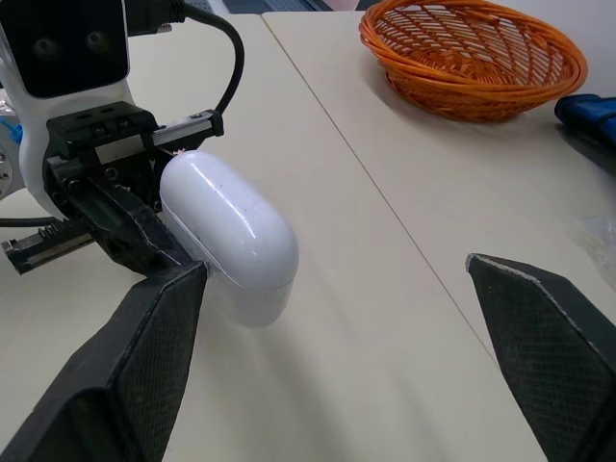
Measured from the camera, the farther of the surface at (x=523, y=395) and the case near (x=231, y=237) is the case near (x=231, y=237).
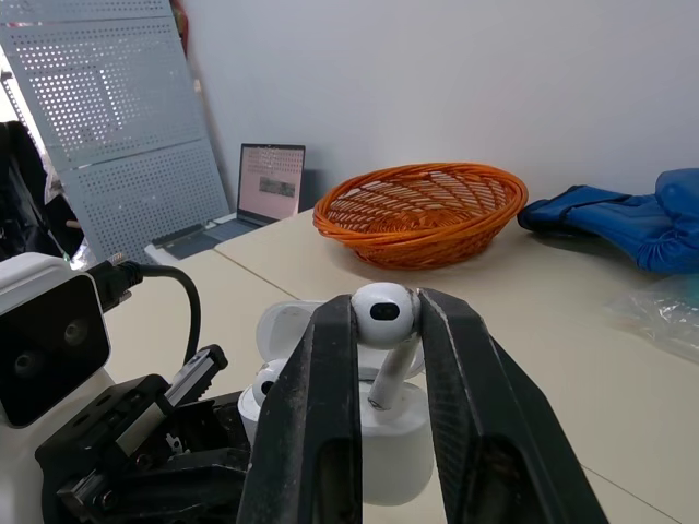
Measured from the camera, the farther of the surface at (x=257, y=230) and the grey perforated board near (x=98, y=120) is the grey perforated board near (x=98, y=120).
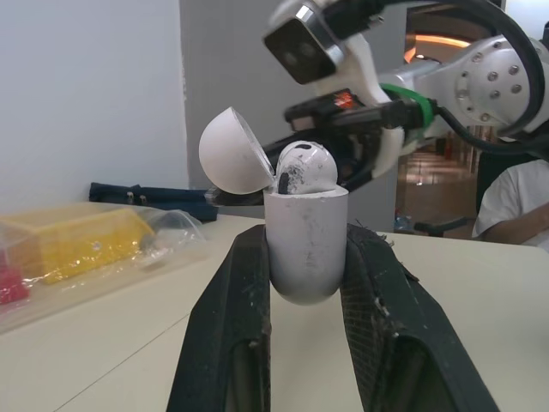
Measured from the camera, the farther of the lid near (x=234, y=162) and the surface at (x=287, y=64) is the surface at (x=287, y=64).
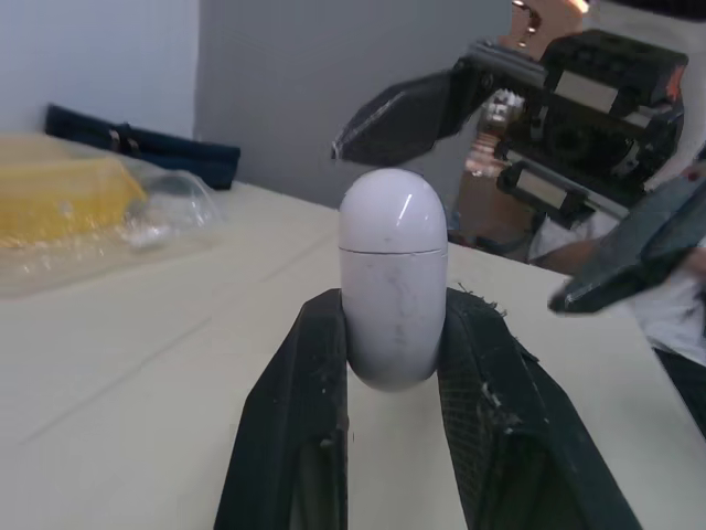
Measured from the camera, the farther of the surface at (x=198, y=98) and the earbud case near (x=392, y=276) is the surface at (x=198, y=98).
